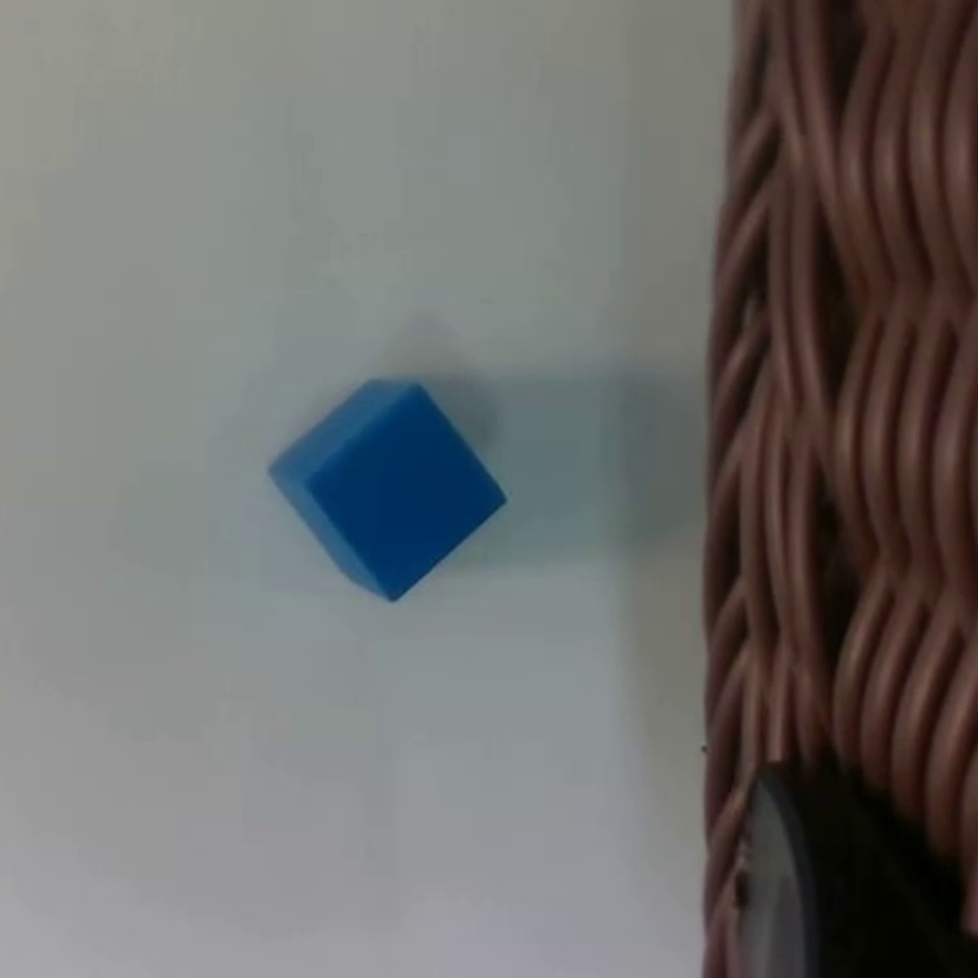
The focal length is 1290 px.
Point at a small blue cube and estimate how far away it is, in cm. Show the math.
Pixel: (388, 487)
Opposite edges: (329, 415), (446, 556)
Size in pixels = sqrt((446 - 329)^2 + (556 - 415)^2) = 183 px
Physical size ≈ 3.7 cm
Depth = focal length * physical size / size in pixels = 1290 * 3.7 / 183 = 26.1 cm
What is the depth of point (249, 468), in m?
0.259
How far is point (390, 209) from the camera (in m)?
0.265
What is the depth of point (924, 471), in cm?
11.1
